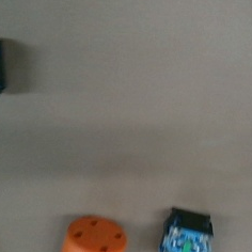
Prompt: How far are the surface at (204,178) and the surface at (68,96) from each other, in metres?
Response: 0.115 m

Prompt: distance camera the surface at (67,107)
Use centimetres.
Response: 29.7 cm

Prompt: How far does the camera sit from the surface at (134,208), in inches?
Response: 12.8 in

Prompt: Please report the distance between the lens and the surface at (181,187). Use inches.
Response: 12.4 in

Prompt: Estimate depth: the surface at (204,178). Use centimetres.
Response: 31.0 cm

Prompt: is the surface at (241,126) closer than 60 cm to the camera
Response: Yes

